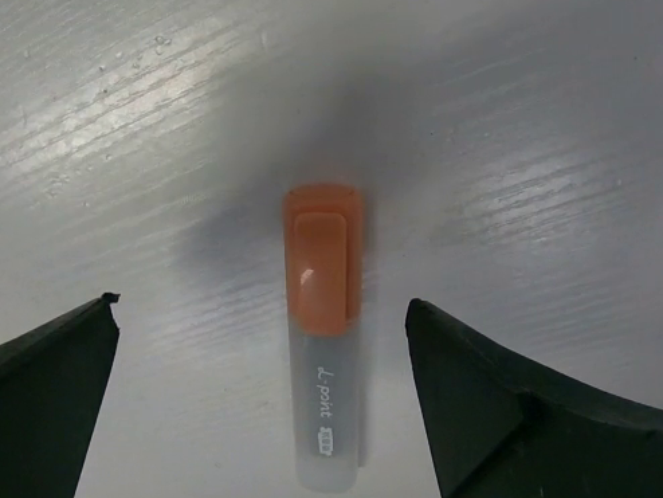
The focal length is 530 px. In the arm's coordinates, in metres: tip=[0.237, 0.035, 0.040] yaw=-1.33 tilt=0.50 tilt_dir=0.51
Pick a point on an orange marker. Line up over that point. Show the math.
Orange marker: pixel (324, 215)
Where the gripper would land: (275, 269)
Offset right in the image: about 0.017 m
Offset up in the image: about 0.026 m
Image right, in the arm's axes = (cos(yaw), sin(yaw)) = (cos(-1.33), sin(-1.33)) = (0.238, -0.971)
Image up, in the arm's axes = (-sin(yaw), cos(yaw)) = (0.971, 0.238)
Move = offset right * image right + offset up * image up = 0.017 * (0.238, -0.971) + 0.026 * (0.971, 0.238) = (0.029, -0.010) m
New position = tip + move = (0.237, 0.035) + (0.029, -0.010) = (0.266, 0.025) m
Length of the move = sqrt(0.029^2 + (-0.010)^2) = 0.031 m
Lined up already (within 0.02 m)? 0.031 >= 0.02, so no
